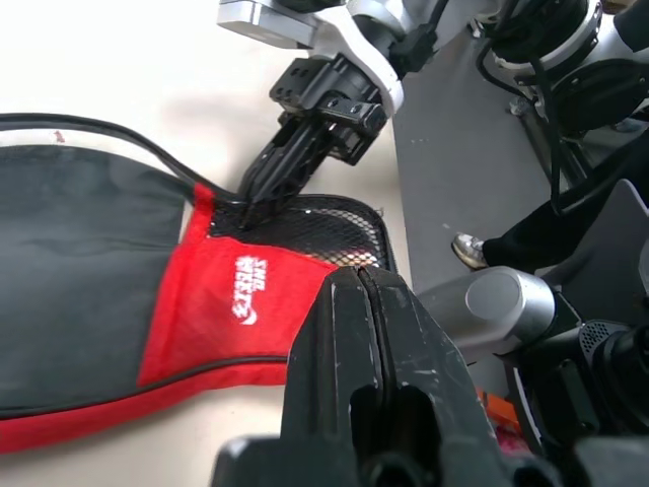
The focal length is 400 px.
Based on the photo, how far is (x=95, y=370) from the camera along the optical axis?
0.602ft

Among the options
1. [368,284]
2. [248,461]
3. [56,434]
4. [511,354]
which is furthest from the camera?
[511,354]

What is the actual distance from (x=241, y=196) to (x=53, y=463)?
0.159 metres

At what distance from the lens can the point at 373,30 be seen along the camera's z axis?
22.5 centimetres

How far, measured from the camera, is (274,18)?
0.207 meters

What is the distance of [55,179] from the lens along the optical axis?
226 mm

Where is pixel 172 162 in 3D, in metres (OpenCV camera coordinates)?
(-0.095, -0.052, 0.250)

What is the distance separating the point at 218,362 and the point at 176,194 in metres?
0.108

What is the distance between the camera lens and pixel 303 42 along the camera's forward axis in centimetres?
21.9

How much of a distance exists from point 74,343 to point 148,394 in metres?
0.044

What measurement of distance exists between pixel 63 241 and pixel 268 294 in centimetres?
11.4

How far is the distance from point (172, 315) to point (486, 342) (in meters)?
0.314

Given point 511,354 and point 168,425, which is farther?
point 511,354

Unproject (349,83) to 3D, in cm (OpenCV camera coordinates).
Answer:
(1.3, -8.9, 21.8)

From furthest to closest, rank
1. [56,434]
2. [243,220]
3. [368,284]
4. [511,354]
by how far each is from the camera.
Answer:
1. [511,354]
2. [243,220]
3. [56,434]
4. [368,284]

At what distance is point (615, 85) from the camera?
0.267m

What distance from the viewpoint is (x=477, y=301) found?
0.402 m

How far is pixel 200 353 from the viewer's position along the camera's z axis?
0.195m

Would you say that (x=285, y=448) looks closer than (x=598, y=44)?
Yes

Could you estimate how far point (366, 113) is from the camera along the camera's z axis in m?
0.203

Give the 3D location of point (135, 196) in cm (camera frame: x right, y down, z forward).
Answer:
(-11.2, -3.0, 23.5)

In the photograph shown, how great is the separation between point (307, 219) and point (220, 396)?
11.8cm

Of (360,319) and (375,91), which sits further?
(375,91)
